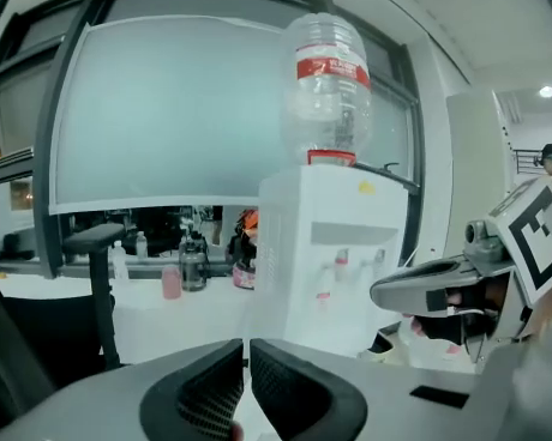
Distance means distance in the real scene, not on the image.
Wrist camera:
Q: how far away is the spot at pixel (129, 348) from the spot at pixel (93, 219)
Round it.
A: In the real scene, the spot at pixel (93, 219) and the spot at pixel (129, 348) are separated by 77 cm, point to point.
Q: Which one is closer up, the spot at pixel (261, 386) or the spot at pixel (129, 348)?
A: Checking the spot at pixel (261, 386) against the spot at pixel (129, 348), the one with less depth is the spot at pixel (261, 386).
Q: The spot at pixel (93, 219) — depth? Round it.
A: Relative to the camera, the spot at pixel (93, 219) sits at a depth of 69 cm.
Q: whats closer to the camera the spot at pixel (312, 223) or the spot at pixel (174, 283)
A: Of the spot at pixel (312, 223) and the spot at pixel (174, 283), the one in front from the camera's view is the spot at pixel (312, 223).
Q: Distance of the spot at pixel (352, 253) from the lens? Round it.
A: The spot at pixel (352, 253) has a depth from the camera of 39 cm.
Q: Give me the range from the camera to the spot at pixel (358, 121). Round it.
A: The spot at pixel (358, 121) is at a depth of 40 cm.
Q: How far is the spot at pixel (352, 253) located from the spot at pixel (312, 223)? Round it.
A: distance from the spot at pixel (352, 253) to the spot at pixel (312, 223) is roughly 14 cm
Q: Please give distance of the spot at pixel (358, 121) from the spot at pixel (174, 283). Round it.
A: The straight-line distance between the spot at pixel (358, 121) and the spot at pixel (174, 283) is 78 cm.
